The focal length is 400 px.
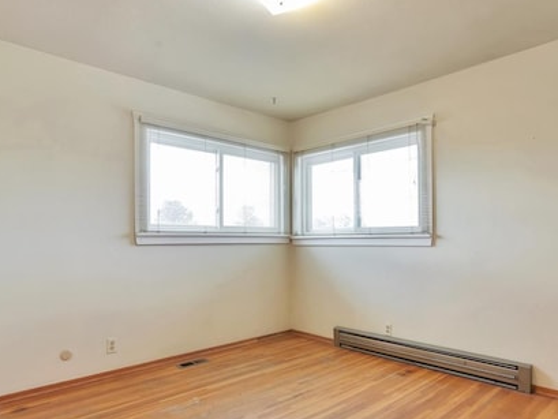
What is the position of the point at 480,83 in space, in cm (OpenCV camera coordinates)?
(160, -99, 306)

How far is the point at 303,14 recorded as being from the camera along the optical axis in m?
2.49

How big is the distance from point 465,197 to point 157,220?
264cm

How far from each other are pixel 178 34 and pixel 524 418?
3302mm

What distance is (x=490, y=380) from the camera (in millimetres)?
2762

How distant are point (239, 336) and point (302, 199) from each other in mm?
1639

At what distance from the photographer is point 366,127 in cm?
393

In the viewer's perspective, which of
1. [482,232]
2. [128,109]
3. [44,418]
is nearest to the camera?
[44,418]

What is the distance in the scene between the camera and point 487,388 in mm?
2702

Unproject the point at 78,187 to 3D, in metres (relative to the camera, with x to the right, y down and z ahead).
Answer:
(-1.52, -0.16, 3.22)

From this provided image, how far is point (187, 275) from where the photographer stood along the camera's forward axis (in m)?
3.78

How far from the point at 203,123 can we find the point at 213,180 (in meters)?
0.56

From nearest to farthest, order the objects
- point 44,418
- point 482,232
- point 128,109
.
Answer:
point 44,418 → point 482,232 → point 128,109

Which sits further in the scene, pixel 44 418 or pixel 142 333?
pixel 142 333

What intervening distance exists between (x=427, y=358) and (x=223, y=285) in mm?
2051

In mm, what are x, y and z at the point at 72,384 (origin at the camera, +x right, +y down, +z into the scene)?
(-1520, 1310, 3051)

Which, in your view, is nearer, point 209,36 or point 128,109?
point 209,36

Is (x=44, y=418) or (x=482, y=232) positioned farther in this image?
(x=482, y=232)

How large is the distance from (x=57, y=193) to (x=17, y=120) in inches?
21.4

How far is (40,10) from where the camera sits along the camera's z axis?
2581 millimetres

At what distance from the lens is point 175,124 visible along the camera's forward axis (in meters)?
3.77

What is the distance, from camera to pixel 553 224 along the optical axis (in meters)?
2.60

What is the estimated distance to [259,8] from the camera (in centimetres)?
245
